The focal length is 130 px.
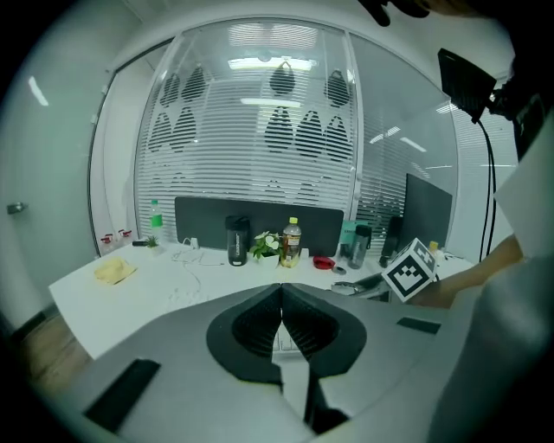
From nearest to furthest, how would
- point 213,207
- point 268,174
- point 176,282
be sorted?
point 176,282
point 213,207
point 268,174

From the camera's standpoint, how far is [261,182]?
588 millimetres

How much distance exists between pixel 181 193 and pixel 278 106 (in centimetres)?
65.5

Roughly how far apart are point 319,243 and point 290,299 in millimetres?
524

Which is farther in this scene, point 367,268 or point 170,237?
point 170,237

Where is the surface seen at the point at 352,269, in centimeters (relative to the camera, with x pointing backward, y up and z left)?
(-51.8, -21.7, -33.3)

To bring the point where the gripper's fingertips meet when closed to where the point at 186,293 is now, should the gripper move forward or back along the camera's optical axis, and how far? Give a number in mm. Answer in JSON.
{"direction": "forward", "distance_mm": 198}

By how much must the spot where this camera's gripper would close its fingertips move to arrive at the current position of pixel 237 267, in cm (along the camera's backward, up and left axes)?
(-36.8, -12.8, 16.5)

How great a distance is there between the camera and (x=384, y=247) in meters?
0.60

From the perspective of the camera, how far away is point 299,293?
0.09 meters

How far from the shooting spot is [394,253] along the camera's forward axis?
59.2 cm

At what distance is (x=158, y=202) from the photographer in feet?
1.89

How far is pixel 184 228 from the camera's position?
1.788 ft

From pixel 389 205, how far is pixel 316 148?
52.6 centimetres

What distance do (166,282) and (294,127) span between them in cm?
81.5

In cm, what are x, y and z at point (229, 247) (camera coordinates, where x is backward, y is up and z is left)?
(-46.5, -9.7, 18.0)

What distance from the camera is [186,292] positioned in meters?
0.31

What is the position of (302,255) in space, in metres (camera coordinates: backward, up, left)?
(-0.586, -0.160, -0.112)

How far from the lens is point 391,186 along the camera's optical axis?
1.932 ft

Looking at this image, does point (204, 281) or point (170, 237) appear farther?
point (170, 237)

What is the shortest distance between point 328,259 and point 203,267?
1.745ft

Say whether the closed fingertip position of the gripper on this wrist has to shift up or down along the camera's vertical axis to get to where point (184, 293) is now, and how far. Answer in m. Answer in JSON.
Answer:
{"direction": "down", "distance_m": 0.160}

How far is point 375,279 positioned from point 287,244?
307 mm

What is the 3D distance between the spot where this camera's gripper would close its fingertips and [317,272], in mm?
436

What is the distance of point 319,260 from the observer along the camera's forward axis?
0.56m

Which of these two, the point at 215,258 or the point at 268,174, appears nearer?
the point at 215,258

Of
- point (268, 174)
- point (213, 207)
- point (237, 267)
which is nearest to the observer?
point (237, 267)
